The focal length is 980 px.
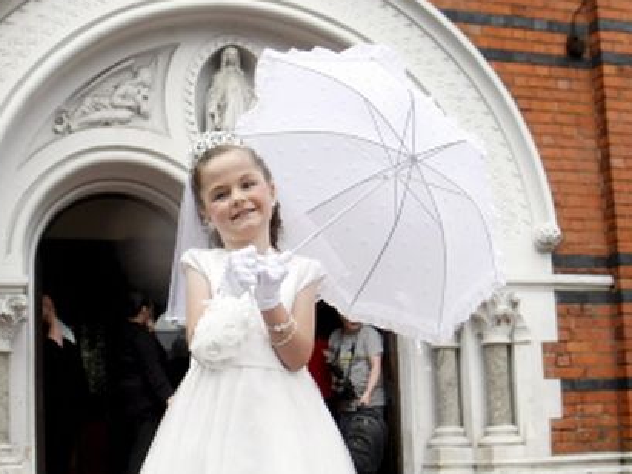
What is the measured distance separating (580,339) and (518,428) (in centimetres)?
96

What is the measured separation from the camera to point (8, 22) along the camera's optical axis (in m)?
7.28

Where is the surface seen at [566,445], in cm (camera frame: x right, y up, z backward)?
(209, -174, -812)

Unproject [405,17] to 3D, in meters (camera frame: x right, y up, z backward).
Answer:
(0.74, 1.82, -8.42)

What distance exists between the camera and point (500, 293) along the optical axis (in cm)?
803

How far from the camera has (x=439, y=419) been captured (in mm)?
8161

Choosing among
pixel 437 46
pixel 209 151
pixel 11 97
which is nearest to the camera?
pixel 209 151

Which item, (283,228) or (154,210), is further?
(154,210)

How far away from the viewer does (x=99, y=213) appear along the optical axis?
1064 centimetres

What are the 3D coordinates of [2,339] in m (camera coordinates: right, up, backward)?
(-2.25, -0.74, -6.97)

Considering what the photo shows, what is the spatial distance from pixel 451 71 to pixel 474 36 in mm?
418

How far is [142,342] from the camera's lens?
24.7ft

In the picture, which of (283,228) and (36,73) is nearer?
(283,228)

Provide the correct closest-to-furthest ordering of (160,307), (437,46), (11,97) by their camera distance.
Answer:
(11,97), (437,46), (160,307)

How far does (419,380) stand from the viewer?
820cm

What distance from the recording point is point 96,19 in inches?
296

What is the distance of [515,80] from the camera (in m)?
8.64

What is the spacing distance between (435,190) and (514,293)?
16.9 feet

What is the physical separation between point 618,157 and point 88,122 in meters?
4.48

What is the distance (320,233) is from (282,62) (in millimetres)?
621

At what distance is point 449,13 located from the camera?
8.56 m

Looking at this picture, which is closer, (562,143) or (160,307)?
(562,143)

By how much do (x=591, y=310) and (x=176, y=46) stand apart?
411cm
